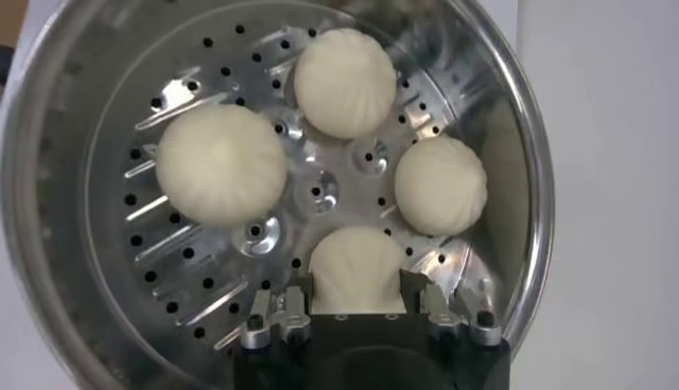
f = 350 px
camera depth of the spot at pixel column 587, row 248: 15.7 in
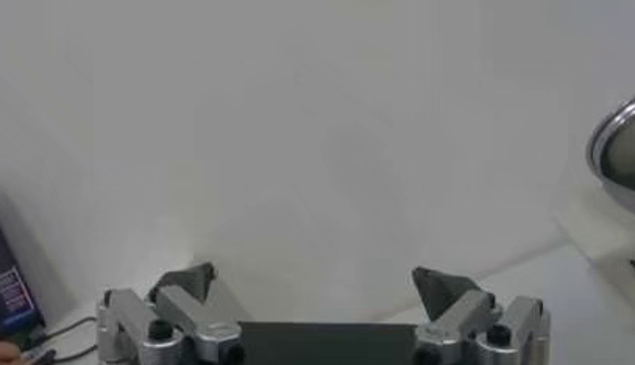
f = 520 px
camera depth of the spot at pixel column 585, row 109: 26.1 in
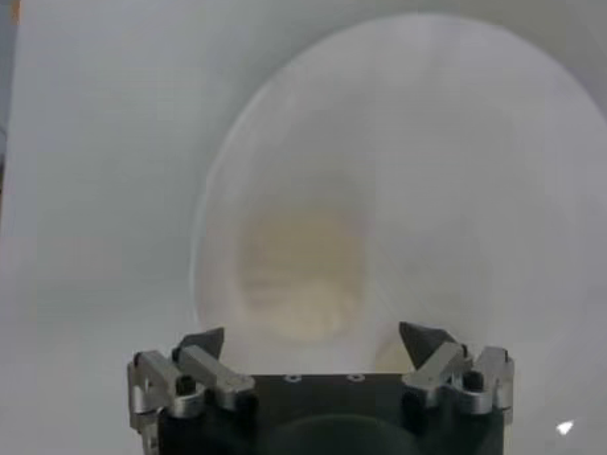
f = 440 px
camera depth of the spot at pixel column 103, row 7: 9.9 in
